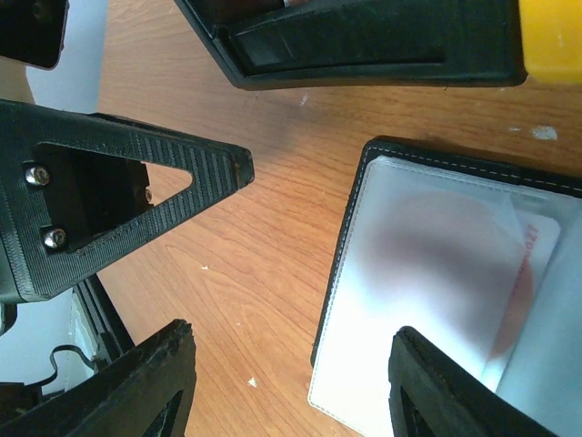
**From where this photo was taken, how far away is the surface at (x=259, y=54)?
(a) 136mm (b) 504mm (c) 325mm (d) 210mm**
(a)

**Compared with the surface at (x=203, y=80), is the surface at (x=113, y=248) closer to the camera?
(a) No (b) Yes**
(b)

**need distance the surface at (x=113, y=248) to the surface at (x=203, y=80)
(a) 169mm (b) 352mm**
(a)

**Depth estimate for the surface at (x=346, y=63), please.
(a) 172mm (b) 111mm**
(b)

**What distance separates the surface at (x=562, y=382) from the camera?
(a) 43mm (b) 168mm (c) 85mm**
(c)

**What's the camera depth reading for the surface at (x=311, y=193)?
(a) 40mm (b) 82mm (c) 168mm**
(c)

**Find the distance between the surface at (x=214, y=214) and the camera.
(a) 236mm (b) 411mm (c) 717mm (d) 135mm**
(a)

